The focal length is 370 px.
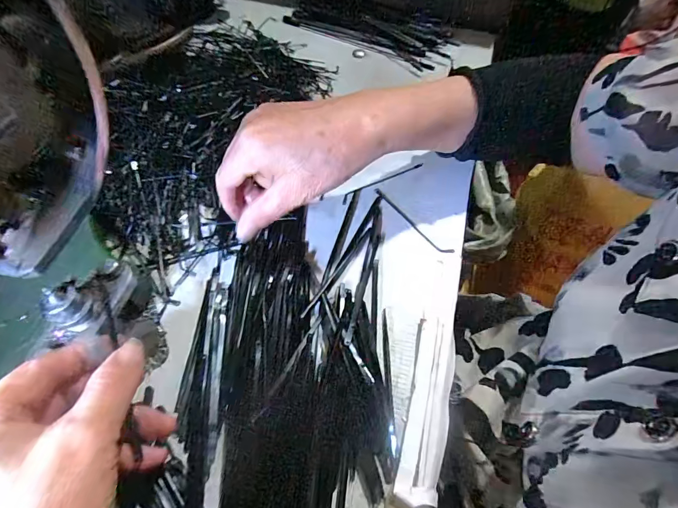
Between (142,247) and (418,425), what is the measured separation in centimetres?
23.6

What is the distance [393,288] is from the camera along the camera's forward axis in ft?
0.91

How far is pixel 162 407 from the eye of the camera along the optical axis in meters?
0.23

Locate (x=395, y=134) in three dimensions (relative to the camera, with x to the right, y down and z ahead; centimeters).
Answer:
(3.8, -8.0, 24.8)

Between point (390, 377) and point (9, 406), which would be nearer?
point (9, 406)

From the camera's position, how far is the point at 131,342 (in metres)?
0.20

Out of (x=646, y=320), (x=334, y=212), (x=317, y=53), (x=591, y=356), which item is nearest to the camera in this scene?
(x=646, y=320)

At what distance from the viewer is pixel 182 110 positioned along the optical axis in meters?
0.34

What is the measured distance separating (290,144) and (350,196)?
4.03 inches

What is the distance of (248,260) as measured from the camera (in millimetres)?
280

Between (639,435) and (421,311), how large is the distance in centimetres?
13.2

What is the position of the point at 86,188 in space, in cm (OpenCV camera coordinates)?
(-13.1, -3.4, 19.1)

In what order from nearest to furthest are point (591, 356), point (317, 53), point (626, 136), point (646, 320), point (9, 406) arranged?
point (9, 406)
point (646, 320)
point (591, 356)
point (626, 136)
point (317, 53)

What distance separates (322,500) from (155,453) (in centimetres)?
9.4

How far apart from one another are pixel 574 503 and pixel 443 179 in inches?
9.80

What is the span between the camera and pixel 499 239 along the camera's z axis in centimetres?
62.7

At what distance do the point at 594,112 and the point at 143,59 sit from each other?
39.4 cm

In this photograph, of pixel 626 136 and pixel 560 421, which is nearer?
pixel 560 421

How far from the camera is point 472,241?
0.62 meters

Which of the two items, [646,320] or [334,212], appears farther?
[334,212]

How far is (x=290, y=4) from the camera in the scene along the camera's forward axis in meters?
0.51

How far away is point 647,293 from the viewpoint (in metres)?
0.20

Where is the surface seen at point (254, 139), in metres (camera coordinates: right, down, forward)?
(-0.053, -0.072, 0.233)
